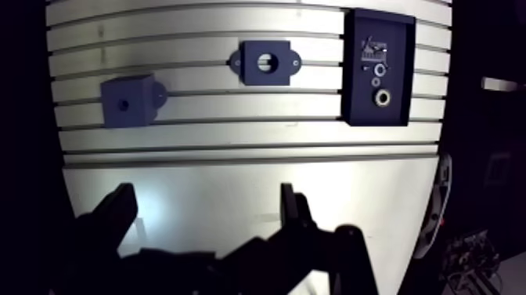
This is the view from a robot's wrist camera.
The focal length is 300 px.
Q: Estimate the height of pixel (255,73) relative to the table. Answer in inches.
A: 1.0
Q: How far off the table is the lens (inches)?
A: 20.2
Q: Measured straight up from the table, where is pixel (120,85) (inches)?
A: 2.8
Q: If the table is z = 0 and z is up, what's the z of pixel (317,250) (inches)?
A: 16.2
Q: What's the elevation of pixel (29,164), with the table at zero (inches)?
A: 3.0
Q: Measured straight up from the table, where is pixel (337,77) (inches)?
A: 0.0
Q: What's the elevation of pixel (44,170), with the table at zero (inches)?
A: 1.7
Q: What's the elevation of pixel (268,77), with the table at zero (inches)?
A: 1.0
